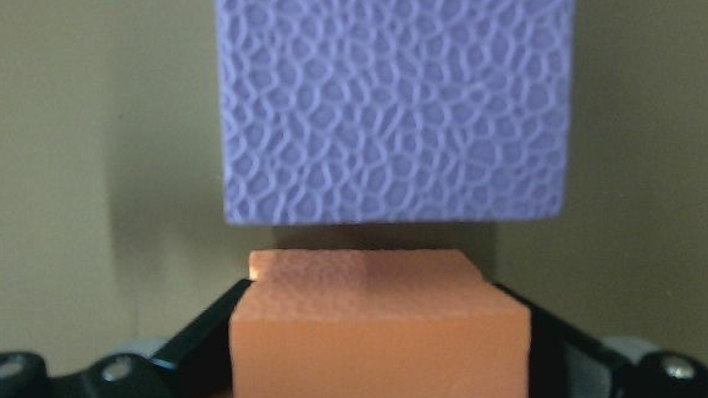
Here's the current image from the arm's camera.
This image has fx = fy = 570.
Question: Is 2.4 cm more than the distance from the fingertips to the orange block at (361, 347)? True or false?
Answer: False.

